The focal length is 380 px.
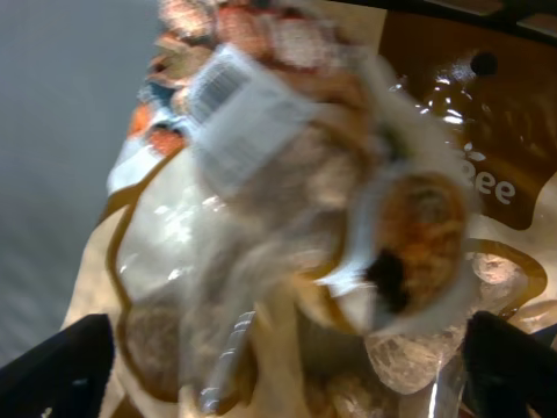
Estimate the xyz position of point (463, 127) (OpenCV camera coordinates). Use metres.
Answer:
(0.059, -0.026, 0.117)

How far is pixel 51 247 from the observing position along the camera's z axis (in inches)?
6.94

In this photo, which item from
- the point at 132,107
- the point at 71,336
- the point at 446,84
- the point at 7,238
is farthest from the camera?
the point at 7,238

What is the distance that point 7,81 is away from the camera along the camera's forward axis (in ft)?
0.518

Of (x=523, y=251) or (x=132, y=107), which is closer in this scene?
(x=523, y=251)

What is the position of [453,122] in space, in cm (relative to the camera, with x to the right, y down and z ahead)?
(5.5, -2.7, 11.7)

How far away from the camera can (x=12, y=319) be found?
0.188 meters

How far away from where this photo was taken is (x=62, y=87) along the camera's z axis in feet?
0.502

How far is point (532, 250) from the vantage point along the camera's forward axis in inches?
4.67

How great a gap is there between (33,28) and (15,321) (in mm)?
136

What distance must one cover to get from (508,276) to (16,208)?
7.84 inches

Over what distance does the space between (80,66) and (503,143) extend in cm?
15.7

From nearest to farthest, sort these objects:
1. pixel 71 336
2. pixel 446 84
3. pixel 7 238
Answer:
pixel 71 336 → pixel 446 84 → pixel 7 238

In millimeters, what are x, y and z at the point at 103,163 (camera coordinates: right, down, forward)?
(-74, -19, 162)

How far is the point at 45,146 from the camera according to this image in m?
0.162

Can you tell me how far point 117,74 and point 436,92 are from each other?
0.393 feet

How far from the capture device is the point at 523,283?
0.118 metres

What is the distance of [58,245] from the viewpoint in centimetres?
17.6

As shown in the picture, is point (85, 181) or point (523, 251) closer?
point (523, 251)

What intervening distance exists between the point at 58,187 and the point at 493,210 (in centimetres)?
17.3

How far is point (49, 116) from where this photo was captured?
0.520 ft

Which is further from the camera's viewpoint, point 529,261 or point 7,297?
point 7,297

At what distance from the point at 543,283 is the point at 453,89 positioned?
6.9 cm
